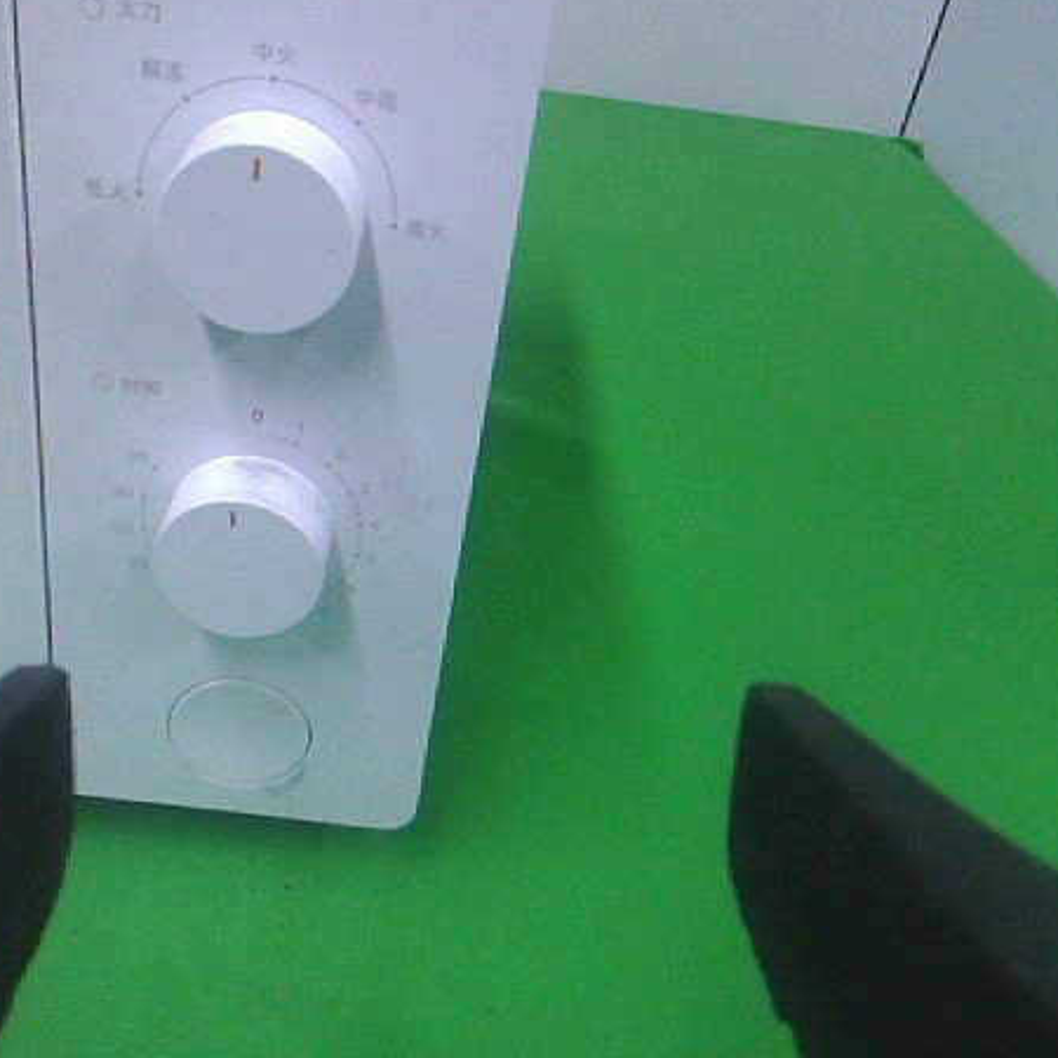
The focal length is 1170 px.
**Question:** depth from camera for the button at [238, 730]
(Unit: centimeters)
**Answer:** approximately 28.5 cm

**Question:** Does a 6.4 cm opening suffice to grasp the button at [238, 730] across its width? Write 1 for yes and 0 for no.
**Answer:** 1

